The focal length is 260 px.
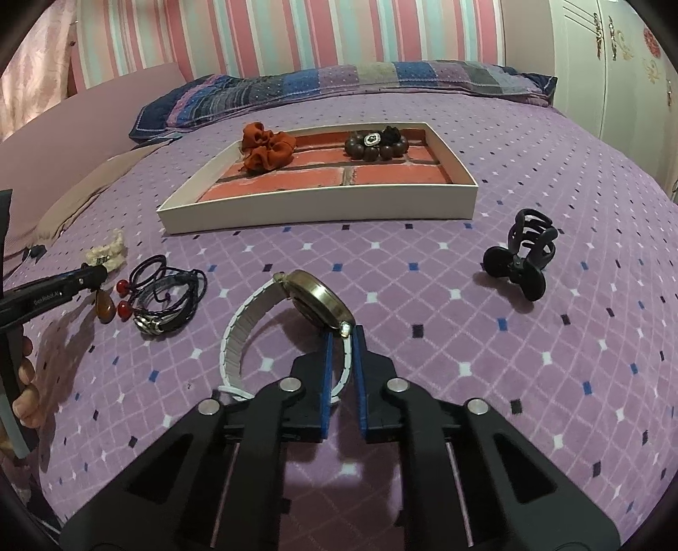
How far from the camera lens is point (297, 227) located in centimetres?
23.0

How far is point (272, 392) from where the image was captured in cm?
7.5

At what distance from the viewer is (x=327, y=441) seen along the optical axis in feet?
0.338

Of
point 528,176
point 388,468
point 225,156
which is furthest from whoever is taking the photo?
point 225,156

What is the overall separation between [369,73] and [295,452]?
1.188 m

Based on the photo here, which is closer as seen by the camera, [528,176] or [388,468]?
[388,468]

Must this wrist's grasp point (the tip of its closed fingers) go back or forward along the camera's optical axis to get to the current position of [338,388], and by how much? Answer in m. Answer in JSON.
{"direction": "back", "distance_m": 0.021}

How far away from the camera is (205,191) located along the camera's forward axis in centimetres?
33.4

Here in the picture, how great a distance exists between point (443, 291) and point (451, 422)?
0.103 meters

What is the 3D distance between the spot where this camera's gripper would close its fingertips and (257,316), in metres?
0.050

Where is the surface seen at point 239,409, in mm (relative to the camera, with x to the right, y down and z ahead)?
(-32, 45, 71)

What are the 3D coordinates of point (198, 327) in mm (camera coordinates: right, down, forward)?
(-97, 40, 161)

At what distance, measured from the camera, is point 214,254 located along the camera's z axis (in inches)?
8.62

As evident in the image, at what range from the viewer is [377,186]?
0.204 metres

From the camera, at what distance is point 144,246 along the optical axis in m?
0.258

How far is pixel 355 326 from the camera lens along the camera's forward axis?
0.396 ft

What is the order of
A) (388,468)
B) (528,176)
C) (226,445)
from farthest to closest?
(528,176), (388,468), (226,445)

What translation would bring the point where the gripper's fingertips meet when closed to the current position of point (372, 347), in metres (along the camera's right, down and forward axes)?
(0.017, 0.006, 0.009)

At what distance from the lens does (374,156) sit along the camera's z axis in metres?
0.325

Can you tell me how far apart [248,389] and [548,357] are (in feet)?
0.558

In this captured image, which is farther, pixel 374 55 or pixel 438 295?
pixel 374 55

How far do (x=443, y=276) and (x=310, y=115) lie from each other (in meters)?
0.633

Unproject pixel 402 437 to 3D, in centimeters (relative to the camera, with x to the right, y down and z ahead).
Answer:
(1.8, 4.8, 6.3)

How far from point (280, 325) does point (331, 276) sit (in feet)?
0.162

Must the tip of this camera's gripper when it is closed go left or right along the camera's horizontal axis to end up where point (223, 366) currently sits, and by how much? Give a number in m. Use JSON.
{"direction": "left", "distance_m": 0.059}

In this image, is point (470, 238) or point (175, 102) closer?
point (470, 238)

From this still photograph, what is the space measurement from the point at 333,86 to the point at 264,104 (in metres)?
0.310
